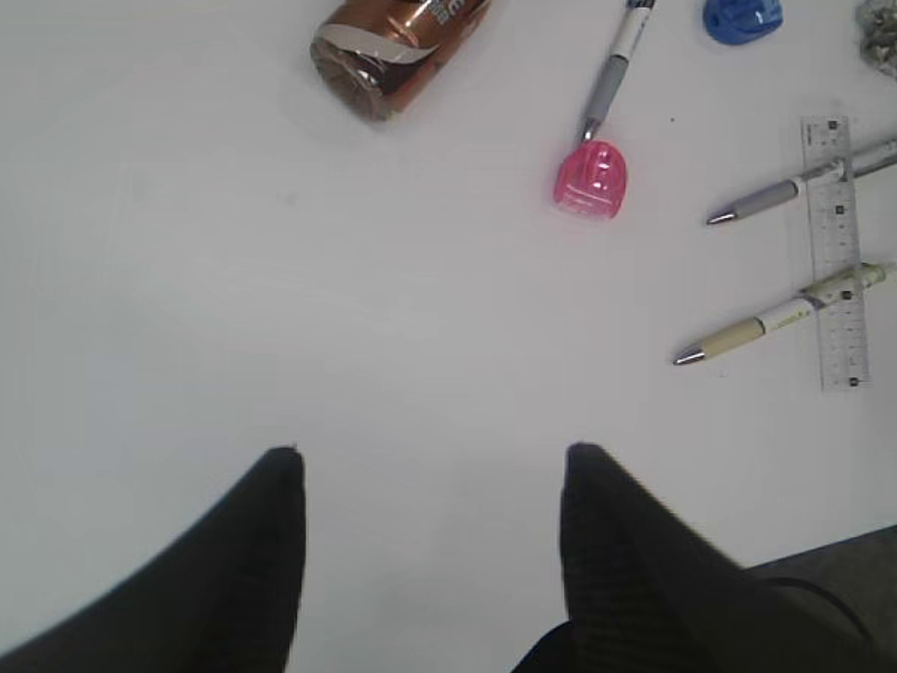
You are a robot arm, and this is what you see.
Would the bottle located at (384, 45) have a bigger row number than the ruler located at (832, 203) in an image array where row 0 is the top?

no

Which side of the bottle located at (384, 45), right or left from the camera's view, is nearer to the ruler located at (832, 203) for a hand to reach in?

right

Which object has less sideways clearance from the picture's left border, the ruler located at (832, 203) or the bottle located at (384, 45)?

the bottle

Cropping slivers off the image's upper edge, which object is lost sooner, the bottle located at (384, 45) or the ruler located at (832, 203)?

the bottle

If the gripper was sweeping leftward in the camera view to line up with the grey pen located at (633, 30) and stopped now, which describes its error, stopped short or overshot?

overshot

